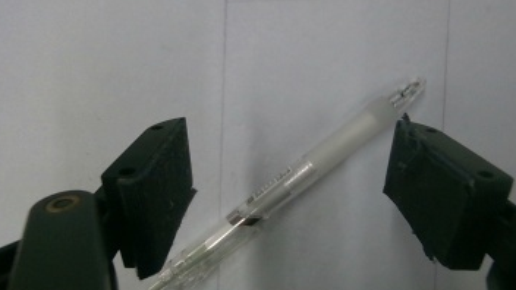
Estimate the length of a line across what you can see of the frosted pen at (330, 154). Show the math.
Actual size ≈ 14.7 cm
Edges: (162, 289), (423, 80)
Apparent size = √((423 − 162)² + (289 − 80)²) = 334 px
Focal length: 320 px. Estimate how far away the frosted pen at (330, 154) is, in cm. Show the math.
Distance = focal length × actual size ÷ apparent size = 320 × 14.7 ÷ 334 = 14.1 cm
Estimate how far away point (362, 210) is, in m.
0.135
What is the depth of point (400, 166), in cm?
10.2
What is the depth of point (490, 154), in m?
0.125
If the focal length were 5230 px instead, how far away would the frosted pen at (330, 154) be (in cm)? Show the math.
Distance = focal length × actual size ÷ apparent size = 5230 × 14.7 ÷ 334 = 230.2 cm
